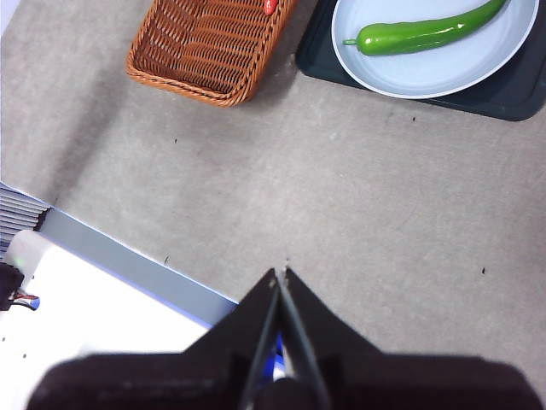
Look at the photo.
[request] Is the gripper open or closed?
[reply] The gripper looks closed, with its tips together.
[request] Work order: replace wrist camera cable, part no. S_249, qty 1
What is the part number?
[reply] The part number is S_249.
[request] For this image, determine the depth of the plate at pixel (444,72). Give it in inches. Leave out the unit.
[reply] 15.8
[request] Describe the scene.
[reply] A grey surface is seen from above, with a brown woven basket and a dark tray near the top. A pale plate holding a long green pepper rests on the tray, and something small and red is partly visible in the basket. Dark gripper parts show at the bottom, with a white surface and some wires at the lower left.
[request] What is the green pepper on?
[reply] The green pepper is on a pale round plate.
